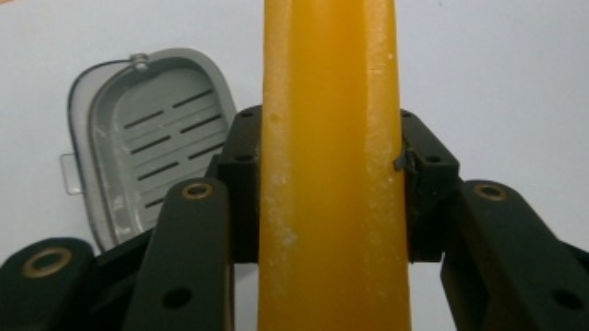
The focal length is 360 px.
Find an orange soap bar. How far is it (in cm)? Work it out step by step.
Pixel: (335, 298)
Endpoints: (261, 148), (400, 148)
Apparent size = 400 − 261 = 139 px
Actual size ≈ 3.2 cm
Depth = focal length × actual size ÷ apparent size = 360 × 3.2 ÷ 139 = 8.3 cm
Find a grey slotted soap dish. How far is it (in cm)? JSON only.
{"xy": [149, 106], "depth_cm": 21.1}
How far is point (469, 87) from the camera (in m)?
0.281
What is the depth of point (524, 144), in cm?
27.2
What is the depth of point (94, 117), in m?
0.201
